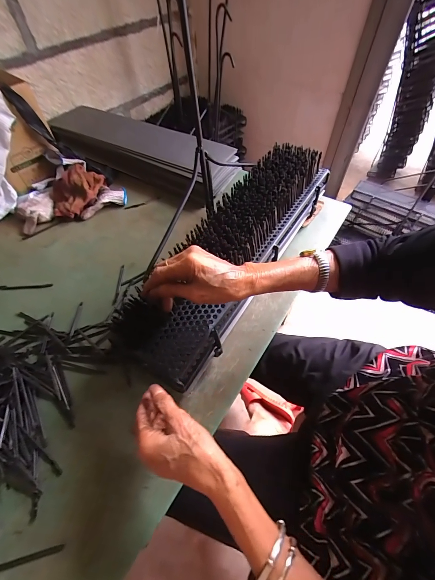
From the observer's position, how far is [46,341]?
500mm

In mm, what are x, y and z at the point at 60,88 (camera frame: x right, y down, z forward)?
(-567, -727, 974)

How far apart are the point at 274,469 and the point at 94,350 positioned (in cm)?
37.0

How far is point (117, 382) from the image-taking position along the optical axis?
0.453 m

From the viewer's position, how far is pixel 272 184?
559 mm

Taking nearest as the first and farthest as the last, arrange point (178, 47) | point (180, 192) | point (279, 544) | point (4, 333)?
point (279, 544) → point (4, 333) → point (180, 192) → point (178, 47)

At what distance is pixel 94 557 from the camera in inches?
12.66

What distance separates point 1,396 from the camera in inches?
16.71

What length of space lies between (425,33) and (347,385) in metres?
1.991

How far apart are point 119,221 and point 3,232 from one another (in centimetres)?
28.3

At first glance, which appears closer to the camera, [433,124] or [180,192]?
[180,192]

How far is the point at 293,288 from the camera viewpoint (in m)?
0.388

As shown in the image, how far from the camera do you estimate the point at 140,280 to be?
0.581 meters

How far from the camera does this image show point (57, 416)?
42.2cm

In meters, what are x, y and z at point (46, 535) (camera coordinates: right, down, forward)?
(-0.214, 0.306, 0.337)

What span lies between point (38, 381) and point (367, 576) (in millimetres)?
508

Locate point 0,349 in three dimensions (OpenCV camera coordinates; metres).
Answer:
(-0.389, 0.106, 0.486)

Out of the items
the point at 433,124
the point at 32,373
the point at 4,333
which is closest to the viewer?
the point at 32,373

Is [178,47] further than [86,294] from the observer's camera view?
Yes

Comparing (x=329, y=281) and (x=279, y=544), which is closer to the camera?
(x=279, y=544)

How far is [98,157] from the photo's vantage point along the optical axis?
877 mm

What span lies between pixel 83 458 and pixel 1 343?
27.7 centimetres

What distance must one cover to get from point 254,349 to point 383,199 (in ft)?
4.156
